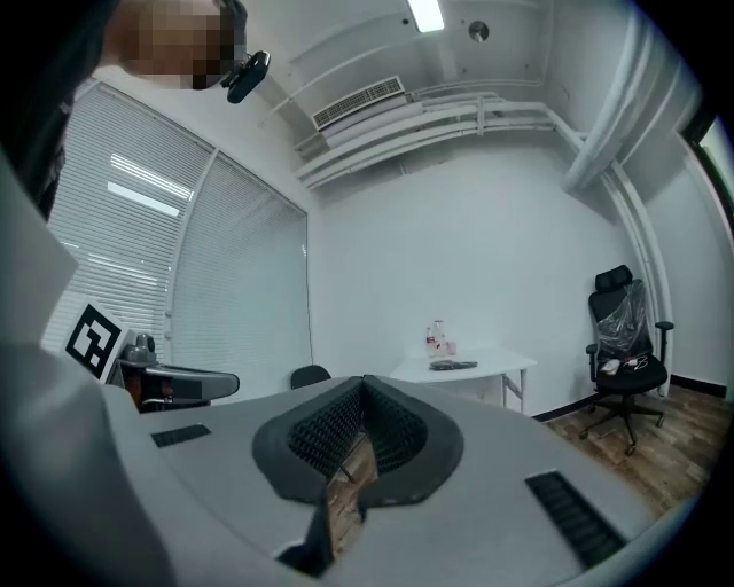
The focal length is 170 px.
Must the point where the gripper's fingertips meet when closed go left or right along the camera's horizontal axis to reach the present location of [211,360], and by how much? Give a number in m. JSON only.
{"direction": "left", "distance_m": 0.902}

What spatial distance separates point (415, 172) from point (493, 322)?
173.4cm

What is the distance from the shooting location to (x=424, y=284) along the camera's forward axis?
1477 millimetres

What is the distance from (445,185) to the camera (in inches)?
60.31

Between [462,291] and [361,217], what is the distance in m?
1.306

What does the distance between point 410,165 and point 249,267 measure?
6.532ft

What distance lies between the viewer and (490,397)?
108.9cm

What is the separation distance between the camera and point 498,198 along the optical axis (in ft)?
4.274

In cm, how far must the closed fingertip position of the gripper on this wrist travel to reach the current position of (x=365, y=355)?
158.4

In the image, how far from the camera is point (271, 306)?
4.163 ft

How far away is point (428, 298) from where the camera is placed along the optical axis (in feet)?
4.750

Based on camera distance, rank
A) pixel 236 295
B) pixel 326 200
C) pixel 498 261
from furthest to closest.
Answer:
pixel 326 200 > pixel 498 261 > pixel 236 295

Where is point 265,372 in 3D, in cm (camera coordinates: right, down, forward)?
(-72.5, 59.1, 109.5)

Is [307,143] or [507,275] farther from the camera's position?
[307,143]

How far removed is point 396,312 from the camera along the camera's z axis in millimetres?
1541

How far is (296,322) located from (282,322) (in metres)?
0.151

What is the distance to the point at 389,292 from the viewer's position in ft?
5.232

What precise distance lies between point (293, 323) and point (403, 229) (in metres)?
1.360

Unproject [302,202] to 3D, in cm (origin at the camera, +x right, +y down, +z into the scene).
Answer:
(-71.2, -100.6, 177.7)

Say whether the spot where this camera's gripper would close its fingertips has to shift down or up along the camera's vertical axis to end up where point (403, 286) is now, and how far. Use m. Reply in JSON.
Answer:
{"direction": "up", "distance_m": 0.098}

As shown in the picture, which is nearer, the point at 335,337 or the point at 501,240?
the point at 501,240

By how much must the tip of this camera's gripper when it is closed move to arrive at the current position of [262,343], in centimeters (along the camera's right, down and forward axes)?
(-74.5, 33.0, 102.4)

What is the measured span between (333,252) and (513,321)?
187.8 cm

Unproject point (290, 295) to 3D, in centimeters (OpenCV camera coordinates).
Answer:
(-66.3, 3.8, 147.5)

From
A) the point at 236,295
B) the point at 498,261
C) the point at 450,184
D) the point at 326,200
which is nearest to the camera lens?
the point at 236,295

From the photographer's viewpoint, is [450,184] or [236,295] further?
[450,184]

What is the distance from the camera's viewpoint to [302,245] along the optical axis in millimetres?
1710
